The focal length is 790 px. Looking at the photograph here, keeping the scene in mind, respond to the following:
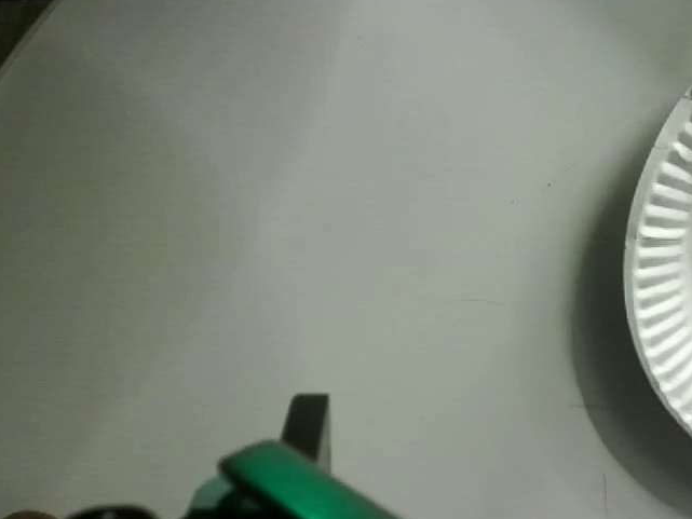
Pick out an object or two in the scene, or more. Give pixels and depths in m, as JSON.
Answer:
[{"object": "worktop", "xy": [348, 192], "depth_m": 0.349}]

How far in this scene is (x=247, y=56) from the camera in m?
0.343

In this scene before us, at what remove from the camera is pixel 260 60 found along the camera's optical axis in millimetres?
343

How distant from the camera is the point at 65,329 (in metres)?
0.369

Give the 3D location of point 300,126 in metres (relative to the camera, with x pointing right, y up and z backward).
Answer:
(-0.019, 0.057, -0.346)

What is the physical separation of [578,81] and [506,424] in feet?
0.511

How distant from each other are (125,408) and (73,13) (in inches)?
6.86

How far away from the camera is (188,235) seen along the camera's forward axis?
0.357 meters

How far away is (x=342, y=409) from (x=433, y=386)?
0.044m

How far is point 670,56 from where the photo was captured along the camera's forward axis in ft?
1.077

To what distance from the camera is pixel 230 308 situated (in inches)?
14.21

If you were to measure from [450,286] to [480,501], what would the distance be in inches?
4.17

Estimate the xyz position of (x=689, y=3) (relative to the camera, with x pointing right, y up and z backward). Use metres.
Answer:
(0.141, 0.105, -0.325)

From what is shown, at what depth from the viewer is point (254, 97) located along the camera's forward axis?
1.134 ft

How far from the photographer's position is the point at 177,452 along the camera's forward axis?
37.4 centimetres
